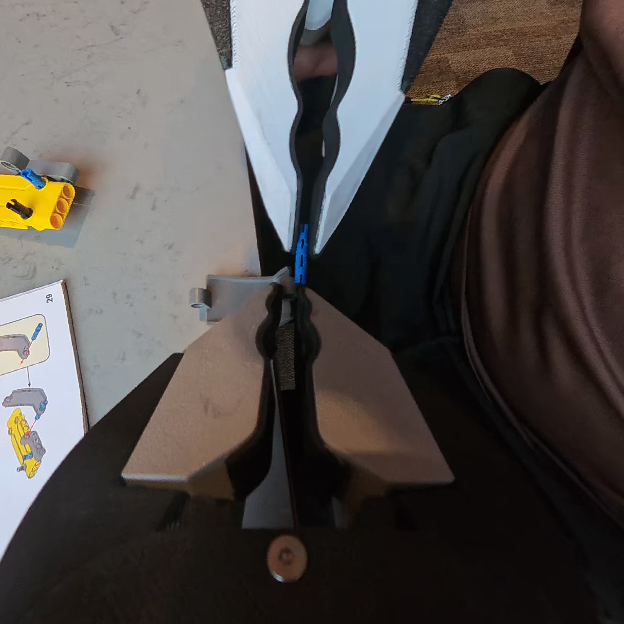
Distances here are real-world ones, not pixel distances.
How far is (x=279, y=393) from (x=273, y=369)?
1.1cm

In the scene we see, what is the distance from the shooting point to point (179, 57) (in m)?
0.196

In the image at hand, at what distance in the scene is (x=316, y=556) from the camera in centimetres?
4.9

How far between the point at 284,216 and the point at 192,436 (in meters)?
0.088

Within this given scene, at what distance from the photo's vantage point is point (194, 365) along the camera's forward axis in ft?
0.291

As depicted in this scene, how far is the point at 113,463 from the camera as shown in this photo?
0.206ft

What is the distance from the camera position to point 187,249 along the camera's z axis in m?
0.163

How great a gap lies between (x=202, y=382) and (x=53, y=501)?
36 mm

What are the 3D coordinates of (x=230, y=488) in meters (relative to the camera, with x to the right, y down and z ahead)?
(-0.018, 0.037, 0.068)

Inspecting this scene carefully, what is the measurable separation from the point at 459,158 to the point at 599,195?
117 millimetres

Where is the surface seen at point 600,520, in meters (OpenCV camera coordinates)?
(0.168, 0.123, 0.207)

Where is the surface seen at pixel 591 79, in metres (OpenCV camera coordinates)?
(0.142, -0.119, 0.189)

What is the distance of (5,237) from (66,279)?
4.2 centimetres

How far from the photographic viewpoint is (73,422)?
0.135 m

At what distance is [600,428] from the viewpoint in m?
0.184

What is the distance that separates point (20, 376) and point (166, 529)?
135 mm

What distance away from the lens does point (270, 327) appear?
0.348 ft

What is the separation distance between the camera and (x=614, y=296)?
166 mm
